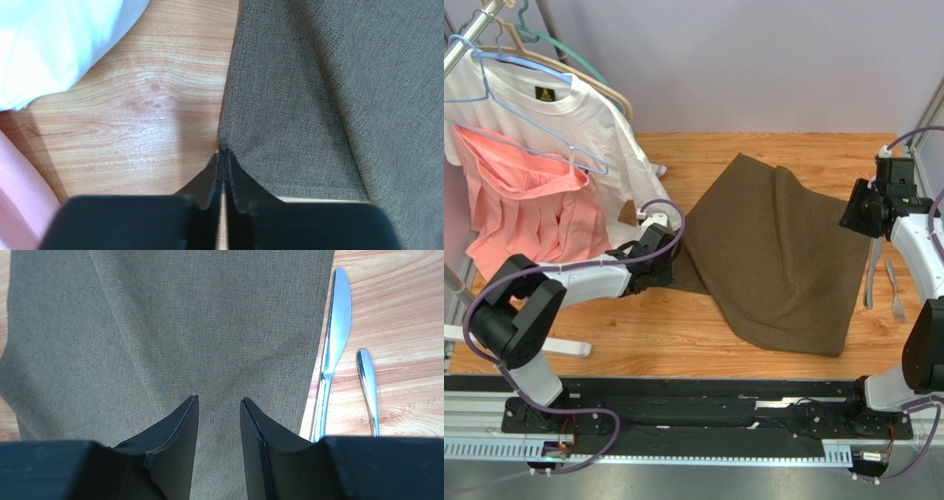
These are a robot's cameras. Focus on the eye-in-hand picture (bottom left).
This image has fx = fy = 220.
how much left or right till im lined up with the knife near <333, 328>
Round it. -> Right by 12 cm
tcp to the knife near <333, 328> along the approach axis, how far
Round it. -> ~11 cm
